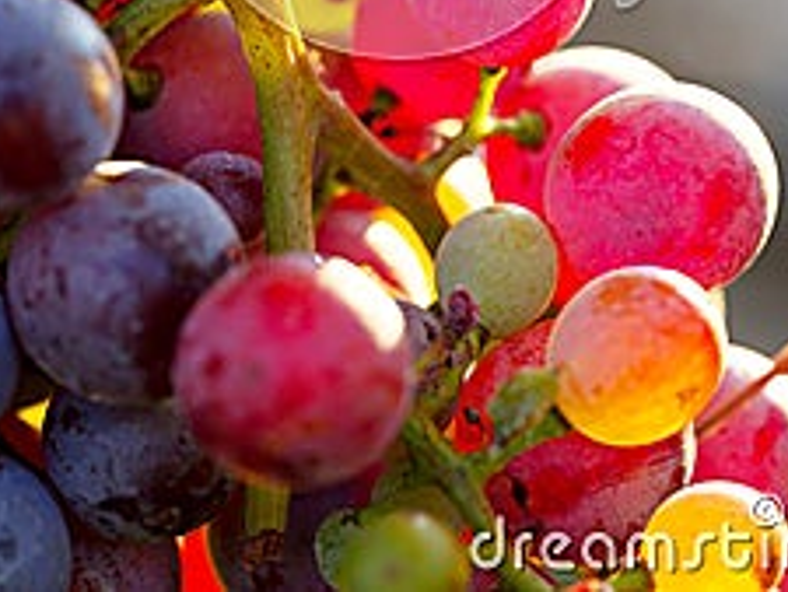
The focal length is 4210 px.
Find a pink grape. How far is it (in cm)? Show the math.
Position in the image: (295, 369)
Edges: (176, 352), (411, 387)
Size in pixels = sqrt((411 - 176)^2 + (387 - 352)^2) = 238 px
Physical size: about 1.4 cm
Depth = focal length * physical size / size in pixels = 4210 * 1.4 / 238 = 24.8 cm
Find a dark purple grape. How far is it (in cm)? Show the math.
Position in the image: (117, 278)
Edges: (54, 376), (183, 176)
Size in pixels = sqrt((183 - 54)^2 + (376 - 176)^2) = 238 px
Physical size: about 1.5 cm
Depth = focal length * physical size / size in pixels = 4210 * 1.5 / 238 = 26.5 cm
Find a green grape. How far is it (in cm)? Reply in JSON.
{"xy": [499, 264], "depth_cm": 29.0}
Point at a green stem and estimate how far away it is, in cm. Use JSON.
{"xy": [162, 1], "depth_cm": 28.8}
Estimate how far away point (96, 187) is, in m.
0.266
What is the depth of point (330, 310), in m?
0.247
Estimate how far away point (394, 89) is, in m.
0.312
